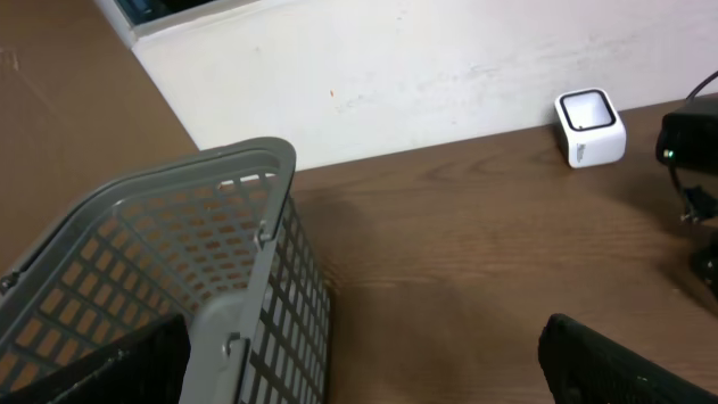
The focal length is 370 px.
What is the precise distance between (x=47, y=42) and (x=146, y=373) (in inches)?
26.58

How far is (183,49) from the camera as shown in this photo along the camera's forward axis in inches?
27.38

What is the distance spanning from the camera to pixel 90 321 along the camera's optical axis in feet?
1.38

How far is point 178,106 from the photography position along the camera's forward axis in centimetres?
77.5

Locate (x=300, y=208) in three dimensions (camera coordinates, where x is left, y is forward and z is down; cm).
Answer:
(12.0, 76.9, 1.4)

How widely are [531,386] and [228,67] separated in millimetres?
717

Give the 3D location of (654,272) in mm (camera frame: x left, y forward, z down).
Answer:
(-386, 474, 92)

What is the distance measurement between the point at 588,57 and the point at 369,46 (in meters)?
0.40

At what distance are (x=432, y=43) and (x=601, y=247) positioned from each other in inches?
17.05

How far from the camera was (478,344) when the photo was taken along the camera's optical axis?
18.59 inches

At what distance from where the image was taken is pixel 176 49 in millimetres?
696

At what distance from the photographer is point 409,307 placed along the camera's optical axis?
1.762 ft

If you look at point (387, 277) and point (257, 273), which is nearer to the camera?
point (257, 273)

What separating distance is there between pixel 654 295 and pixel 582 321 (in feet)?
0.32

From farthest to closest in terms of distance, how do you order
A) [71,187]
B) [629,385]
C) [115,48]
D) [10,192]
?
[115,48], [71,187], [10,192], [629,385]

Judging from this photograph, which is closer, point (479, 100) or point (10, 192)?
point (10, 192)

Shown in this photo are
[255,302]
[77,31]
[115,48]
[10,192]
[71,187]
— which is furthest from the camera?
[115,48]

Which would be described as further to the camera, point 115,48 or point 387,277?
point 115,48

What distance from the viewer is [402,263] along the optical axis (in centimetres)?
59.8

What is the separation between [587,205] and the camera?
1.902ft

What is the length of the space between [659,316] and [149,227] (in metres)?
0.66

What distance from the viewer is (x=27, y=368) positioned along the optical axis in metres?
0.35

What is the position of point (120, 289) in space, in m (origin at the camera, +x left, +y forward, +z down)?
(0.303, 0.466, 0.111)
